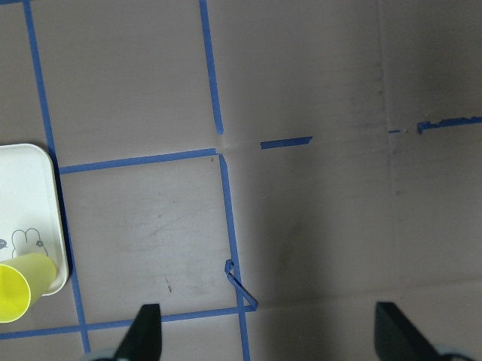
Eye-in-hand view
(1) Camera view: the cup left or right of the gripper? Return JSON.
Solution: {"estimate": "left"}
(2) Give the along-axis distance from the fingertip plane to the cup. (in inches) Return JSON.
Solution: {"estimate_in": 10.7}
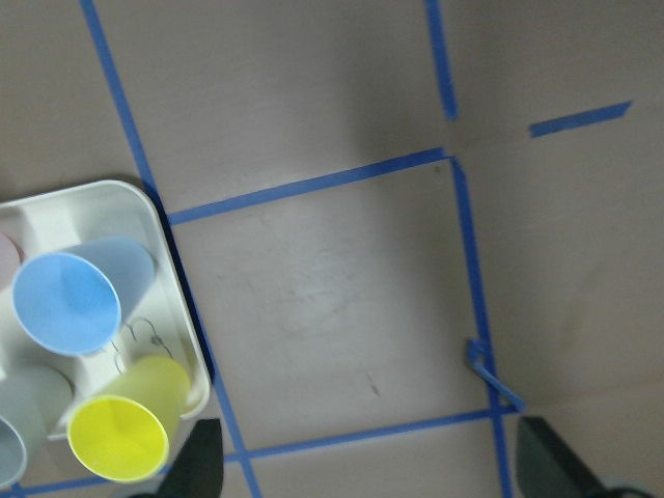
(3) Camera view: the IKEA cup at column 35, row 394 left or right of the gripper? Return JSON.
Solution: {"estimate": "left"}
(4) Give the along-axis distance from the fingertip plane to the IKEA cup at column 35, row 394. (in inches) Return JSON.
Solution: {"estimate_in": 8.9}
